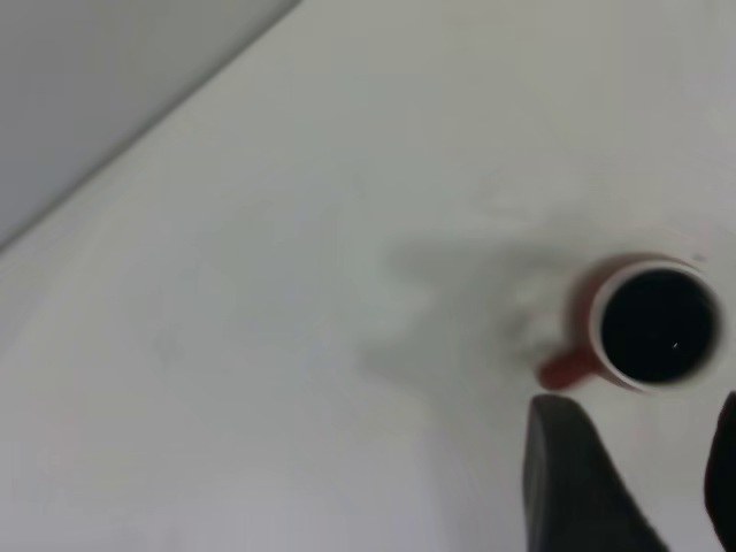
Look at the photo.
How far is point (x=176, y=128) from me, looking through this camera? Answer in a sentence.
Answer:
The camera is 589 millimeters from point (x=176, y=128).
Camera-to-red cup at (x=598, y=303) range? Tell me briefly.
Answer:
About 445 millimeters.
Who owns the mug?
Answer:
The photo doesn't show who owns it.
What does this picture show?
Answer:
A red mug with a white rim and dark contents sits on a pale surface, with black gripper fingers at the bottom right.
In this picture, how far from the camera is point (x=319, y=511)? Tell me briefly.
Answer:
Close to 566 millimeters.
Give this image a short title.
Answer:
Red mug on a white surface
